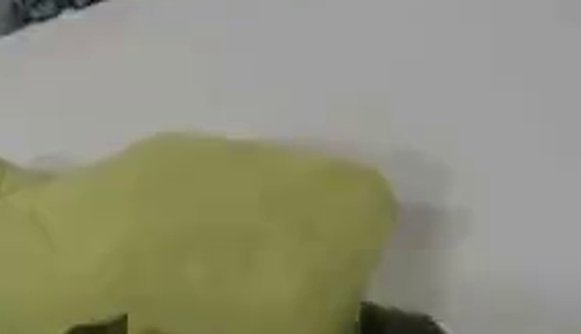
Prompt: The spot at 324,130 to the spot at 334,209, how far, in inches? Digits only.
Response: 3.2

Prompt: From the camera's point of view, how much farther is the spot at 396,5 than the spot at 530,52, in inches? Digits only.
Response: 2.9

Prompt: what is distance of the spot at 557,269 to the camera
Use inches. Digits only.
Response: 8.8

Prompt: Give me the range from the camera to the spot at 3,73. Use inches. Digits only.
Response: 20.9

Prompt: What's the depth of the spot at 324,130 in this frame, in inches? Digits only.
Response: 12.8

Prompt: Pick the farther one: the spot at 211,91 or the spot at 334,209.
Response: spot at 211,91

